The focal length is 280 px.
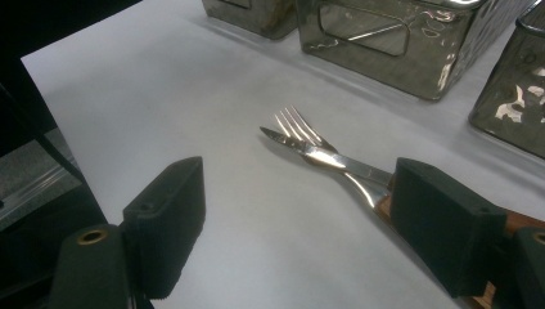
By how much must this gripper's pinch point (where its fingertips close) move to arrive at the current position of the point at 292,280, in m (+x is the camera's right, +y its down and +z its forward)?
(0.003, 0.067, 0.052)

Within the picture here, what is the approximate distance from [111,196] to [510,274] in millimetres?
248

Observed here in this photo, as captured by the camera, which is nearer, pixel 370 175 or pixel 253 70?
pixel 370 175

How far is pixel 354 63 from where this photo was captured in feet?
0.842

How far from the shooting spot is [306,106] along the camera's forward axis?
0.821 feet

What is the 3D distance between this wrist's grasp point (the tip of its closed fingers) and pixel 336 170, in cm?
9.4

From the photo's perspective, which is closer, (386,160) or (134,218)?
(134,218)

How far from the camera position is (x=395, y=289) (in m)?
0.152

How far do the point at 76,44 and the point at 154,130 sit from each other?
0.268 meters

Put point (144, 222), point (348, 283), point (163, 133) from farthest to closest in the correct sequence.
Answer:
point (163, 133)
point (348, 283)
point (144, 222)

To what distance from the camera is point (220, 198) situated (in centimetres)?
20.7

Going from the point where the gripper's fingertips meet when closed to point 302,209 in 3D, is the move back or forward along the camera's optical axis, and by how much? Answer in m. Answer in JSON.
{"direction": "forward", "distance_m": 0.078}

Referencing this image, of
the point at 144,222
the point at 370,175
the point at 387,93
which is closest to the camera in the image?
the point at 144,222

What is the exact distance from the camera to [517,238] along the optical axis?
6.1 cm

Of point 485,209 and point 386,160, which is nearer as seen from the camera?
point 485,209

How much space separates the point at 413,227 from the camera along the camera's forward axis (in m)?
0.088

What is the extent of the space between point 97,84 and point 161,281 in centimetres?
34.5

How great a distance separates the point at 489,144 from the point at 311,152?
123 millimetres

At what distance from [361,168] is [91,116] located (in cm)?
28.0

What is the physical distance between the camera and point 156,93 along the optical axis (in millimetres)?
303

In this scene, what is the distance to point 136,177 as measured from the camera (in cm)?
23.5

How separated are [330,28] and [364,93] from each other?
65 millimetres

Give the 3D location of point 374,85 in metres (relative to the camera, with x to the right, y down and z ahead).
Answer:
(0.092, -0.062, 0.250)

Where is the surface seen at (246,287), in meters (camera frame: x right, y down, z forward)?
(-0.016, 0.080, 0.166)

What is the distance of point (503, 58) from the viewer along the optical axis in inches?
6.39

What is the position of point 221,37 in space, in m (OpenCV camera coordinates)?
(-0.063, -0.146, 0.349)

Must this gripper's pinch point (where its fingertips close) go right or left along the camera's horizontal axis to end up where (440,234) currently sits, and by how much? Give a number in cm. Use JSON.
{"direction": "right", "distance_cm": 3.7}
